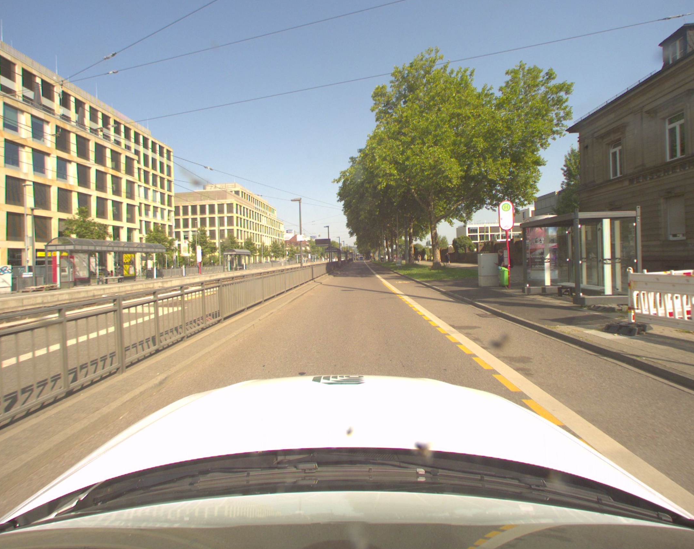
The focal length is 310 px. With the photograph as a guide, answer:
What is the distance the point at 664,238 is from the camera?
16.3m

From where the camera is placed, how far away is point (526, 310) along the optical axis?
8.73m

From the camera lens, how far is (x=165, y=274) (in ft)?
93.3

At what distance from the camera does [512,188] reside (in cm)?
2803

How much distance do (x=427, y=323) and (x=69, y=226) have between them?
130 ft

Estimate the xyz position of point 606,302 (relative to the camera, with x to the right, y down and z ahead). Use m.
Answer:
(6.63, 0.69, 8.39)

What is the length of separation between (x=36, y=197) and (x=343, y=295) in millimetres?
41423

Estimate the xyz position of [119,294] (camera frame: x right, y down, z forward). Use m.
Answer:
(-13.03, 1.09, 17.50)

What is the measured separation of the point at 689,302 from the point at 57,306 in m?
19.4

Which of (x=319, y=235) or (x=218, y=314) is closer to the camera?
(x=218, y=314)

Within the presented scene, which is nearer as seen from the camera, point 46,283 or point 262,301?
point 262,301

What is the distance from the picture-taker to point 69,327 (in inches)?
260

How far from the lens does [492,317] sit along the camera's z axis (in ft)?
28.5

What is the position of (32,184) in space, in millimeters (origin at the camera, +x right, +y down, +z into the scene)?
(-35231, -9963, 33123)

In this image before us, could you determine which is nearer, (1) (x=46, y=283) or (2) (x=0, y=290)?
(2) (x=0, y=290)

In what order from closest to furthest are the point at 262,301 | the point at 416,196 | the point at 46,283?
the point at 262,301
the point at 46,283
the point at 416,196

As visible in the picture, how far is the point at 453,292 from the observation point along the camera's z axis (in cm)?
1350

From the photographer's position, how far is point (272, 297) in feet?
34.5

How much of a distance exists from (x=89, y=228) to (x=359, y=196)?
1159 inches

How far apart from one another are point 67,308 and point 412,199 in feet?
96.3

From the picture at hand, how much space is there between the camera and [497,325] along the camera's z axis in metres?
7.61

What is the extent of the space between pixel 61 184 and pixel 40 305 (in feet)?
111

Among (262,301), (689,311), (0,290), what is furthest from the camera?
(0,290)
